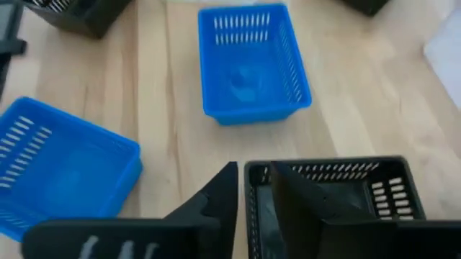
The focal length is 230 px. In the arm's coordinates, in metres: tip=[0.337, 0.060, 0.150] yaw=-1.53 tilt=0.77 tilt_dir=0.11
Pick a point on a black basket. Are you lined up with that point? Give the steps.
Black basket: pixel (370, 180)
Where the gripper would land if lowered vertically: (251, 198)
Error right in the picture ≈ 0.132 m
Error up in the picture ≈ 0.025 m
Picture right, in the arm's axes = (cos(yaw), sin(yaw)) = (cos(-1.53), sin(-1.53)) = (0.041, -0.999)
Picture up, in the arm's axes = (-sin(yaw), cos(yaw)) = (0.999, 0.041)
Move = error right × picture right + error up × picture up = 0.132 × (0.041, -0.999) + 0.025 × (0.999, 0.041) = (0.030, -0.131) m
Target = tip + move = (0.337, 0.060) + (0.030, -0.131) = (0.367, -0.071) m
Length of the move = √(0.030² + (-0.131)²) = 0.134 m
Lined up (within 0.02 m)? 0.134 ≥ 0.02, so no
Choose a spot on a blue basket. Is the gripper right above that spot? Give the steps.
Blue basket: pixel (70, 166)
Where the gripper would land if lowered vertically: (251, 198)
Error right in the picture ≈ -0.210 m
Error up in the picture ≈ 0.042 m
Picture right, in the arm's axes = (cos(yaw), sin(yaw)) = (cos(-1.53), sin(-1.53)) = (0.041, -0.999)
Picture up, in the arm's axes = (-sin(yaw), cos(yaw)) = (0.999, 0.041)
Move = error right × picture right + error up × picture up = -0.210 × (0.041, -0.999) + 0.042 × (0.999, 0.041) = (0.033, 0.212) m
Target = tip + move = (0.337, 0.060) + (0.033, 0.212) = (0.370, 0.272) m
Length of the move = √(0.033² + 0.212²) = 0.215 m
Lined up (within 0.02 m)? 0.215 ≥ 0.02, so no
